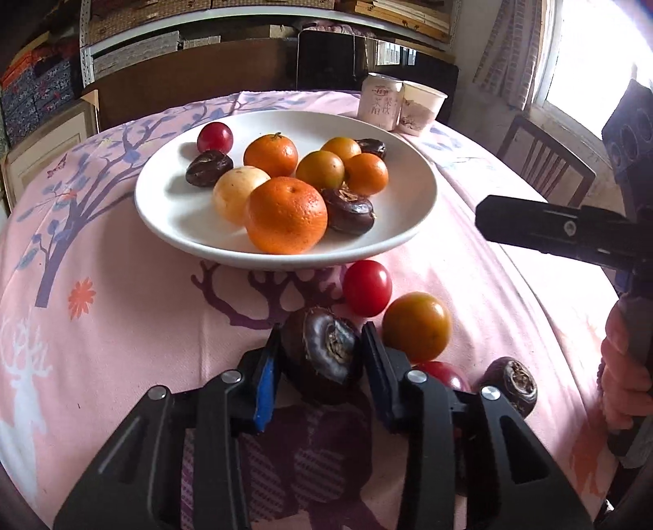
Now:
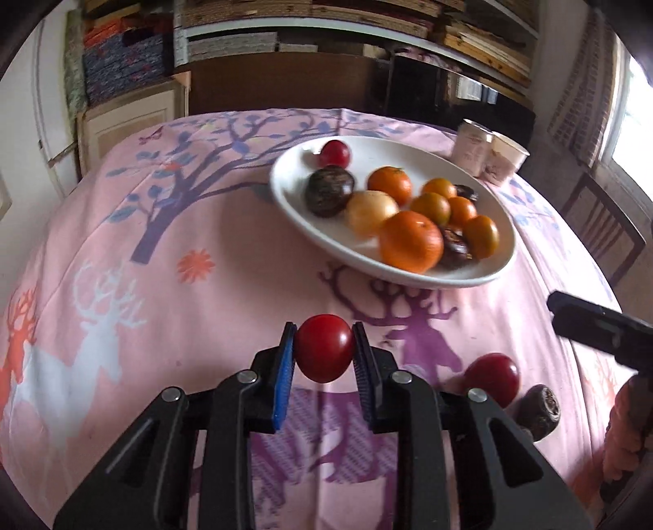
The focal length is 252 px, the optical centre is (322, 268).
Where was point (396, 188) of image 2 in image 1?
[277, 158]
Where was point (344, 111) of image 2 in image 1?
[242, 94]
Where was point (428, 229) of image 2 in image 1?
[301, 193]
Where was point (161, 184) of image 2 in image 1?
[58, 217]
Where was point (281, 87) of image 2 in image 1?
[188, 85]
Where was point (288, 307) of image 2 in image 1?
[162, 326]
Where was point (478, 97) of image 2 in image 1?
[397, 61]
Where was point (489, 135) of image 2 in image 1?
[397, 83]
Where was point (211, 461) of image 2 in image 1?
on the gripper
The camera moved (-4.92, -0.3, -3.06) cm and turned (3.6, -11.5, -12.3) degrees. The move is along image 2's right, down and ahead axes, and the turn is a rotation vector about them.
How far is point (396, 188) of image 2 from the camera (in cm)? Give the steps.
In image 1: (277, 158)
Lens distortion: too large to triangulate
Estimated depth ≈ 21.5 cm
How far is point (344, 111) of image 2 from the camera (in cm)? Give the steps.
In image 1: (242, 94)
Lens distortion: too large to triangulate
Estimated depth ≈ 47.1 cm
